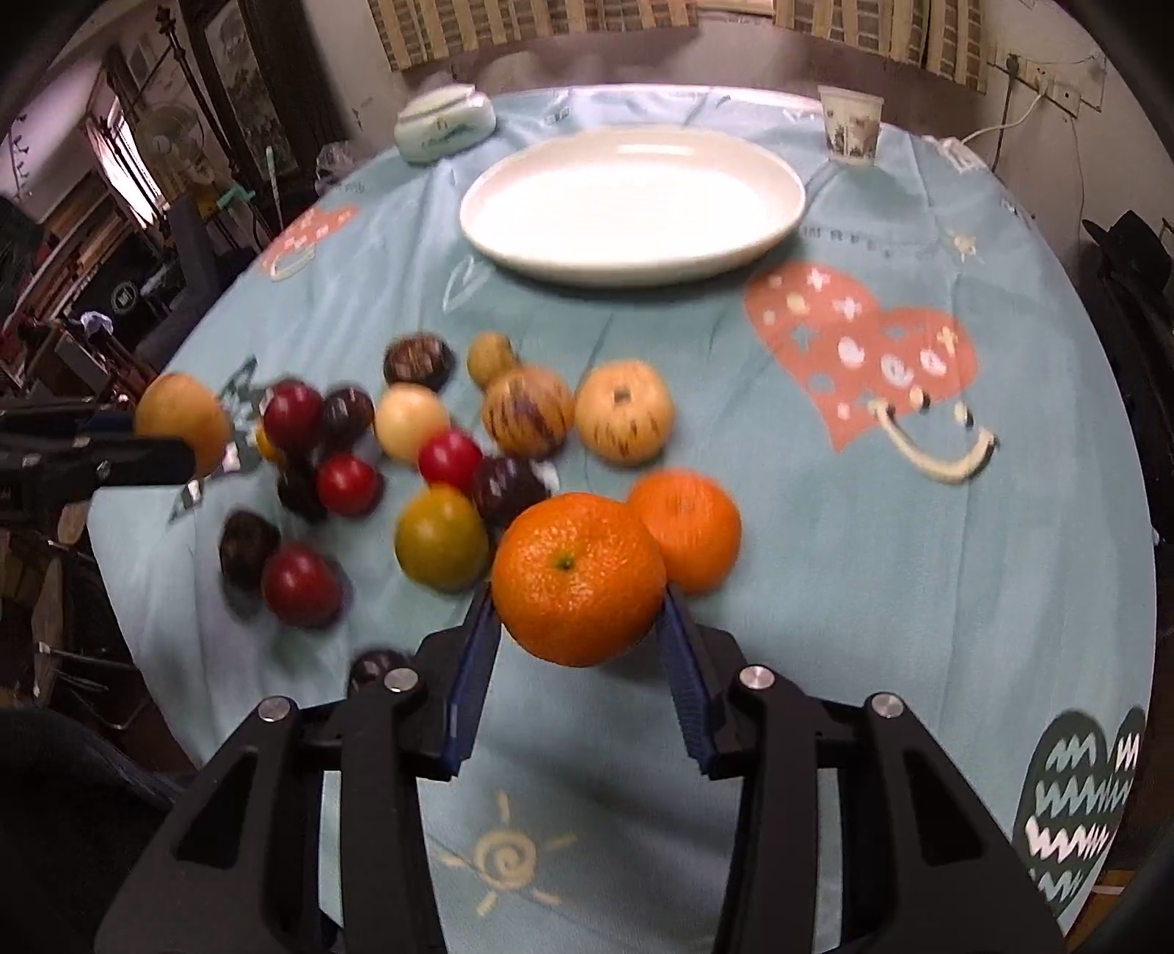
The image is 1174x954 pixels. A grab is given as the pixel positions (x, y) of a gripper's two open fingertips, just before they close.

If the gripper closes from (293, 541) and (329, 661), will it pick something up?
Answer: Yes

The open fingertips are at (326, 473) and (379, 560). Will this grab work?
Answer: No

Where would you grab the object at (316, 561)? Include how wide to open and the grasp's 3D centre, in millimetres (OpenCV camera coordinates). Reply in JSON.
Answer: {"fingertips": [[295, 650], [332, 537]], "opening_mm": 60, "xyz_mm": [-128, 54, 184]}

